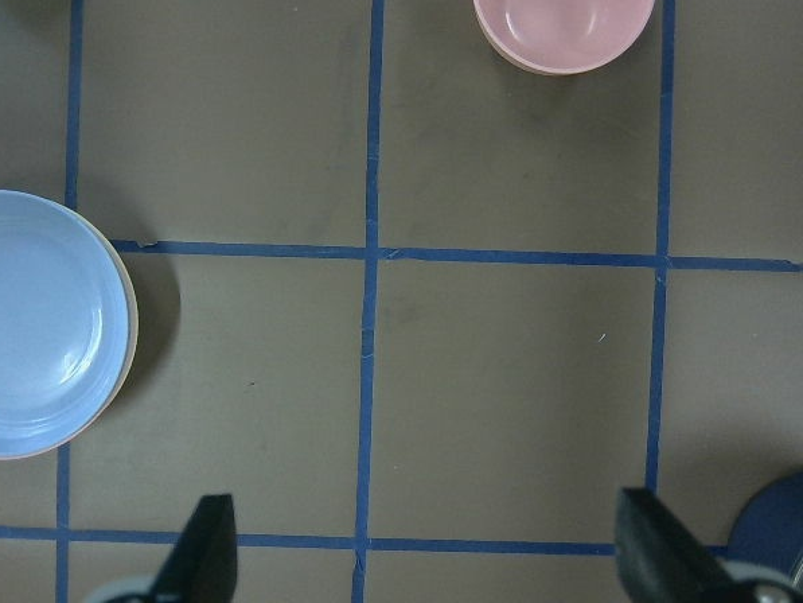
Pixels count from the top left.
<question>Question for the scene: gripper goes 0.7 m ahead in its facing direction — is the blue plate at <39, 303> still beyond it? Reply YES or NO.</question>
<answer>NO</answer>
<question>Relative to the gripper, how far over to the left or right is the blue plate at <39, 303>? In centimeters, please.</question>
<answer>28.4 cm to the left.</answer>
